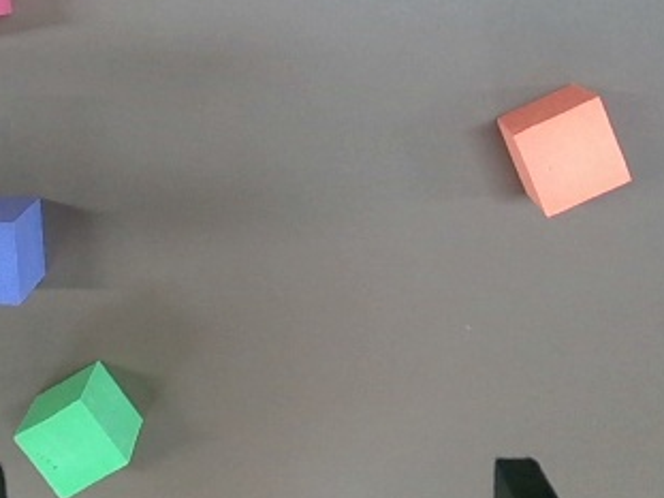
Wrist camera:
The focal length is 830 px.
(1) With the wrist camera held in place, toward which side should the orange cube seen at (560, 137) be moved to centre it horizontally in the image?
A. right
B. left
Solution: B
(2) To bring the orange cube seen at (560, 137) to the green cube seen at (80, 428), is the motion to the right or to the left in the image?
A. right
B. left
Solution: B
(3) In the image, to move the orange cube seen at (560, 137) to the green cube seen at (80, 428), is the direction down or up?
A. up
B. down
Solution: B
